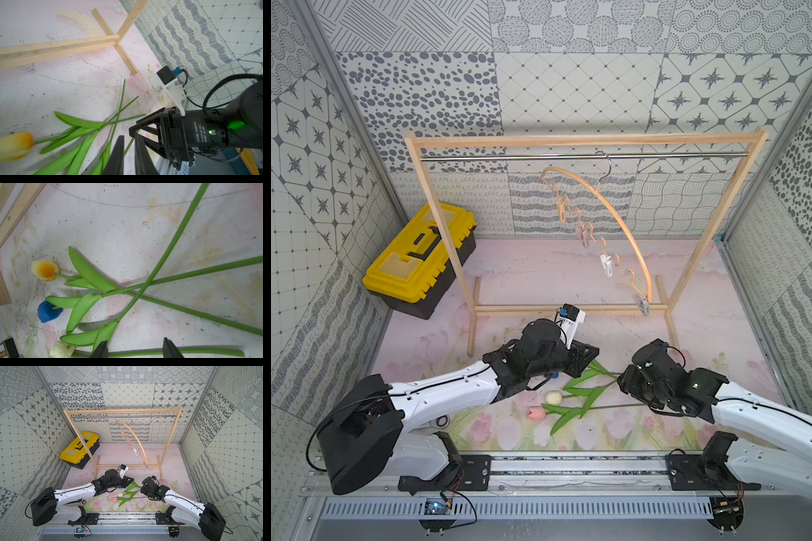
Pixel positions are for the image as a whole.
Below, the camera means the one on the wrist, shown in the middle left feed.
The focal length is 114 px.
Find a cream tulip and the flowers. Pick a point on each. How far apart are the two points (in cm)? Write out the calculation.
Cream tulip: pixel (61, 349), depth: about 19.9 cm
Flowers: pixel (94, 281), depth: about 15.6 cm
Gap across the image: about 13.3 cm
Depth gap = 19.9 - 15.6 = 4.3 cm
Distance = sqrt(gap across the image^2 + depth gap^2) = sqrt(13.3^2 + 4.3^2) = 14.0 cm
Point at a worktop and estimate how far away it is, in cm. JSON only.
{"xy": [202, 226], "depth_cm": 10.4}
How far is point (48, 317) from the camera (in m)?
0.201
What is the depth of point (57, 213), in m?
0.187
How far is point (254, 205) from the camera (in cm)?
8.8
